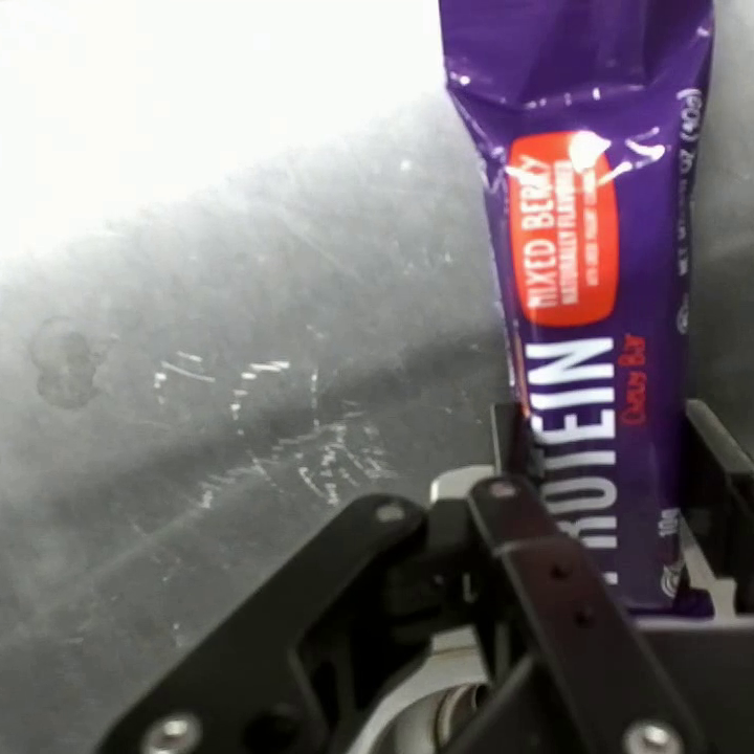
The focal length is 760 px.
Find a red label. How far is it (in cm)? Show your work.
Location: (563, 202)
Edge pixels: (559, 132), (568, 325)
Apparent size = √((568 - 559)² + (325 - 132)²) = 193 px
True size ≈ 3.4 cm
Depth = focal length · true size / apparent size = 760 · 3.4 / 193 = 13.4 cm
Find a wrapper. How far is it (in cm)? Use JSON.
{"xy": [577, 71], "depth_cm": 12.9}
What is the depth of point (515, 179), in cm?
13.4
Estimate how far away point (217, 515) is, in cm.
20.1
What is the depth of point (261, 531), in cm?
20.1
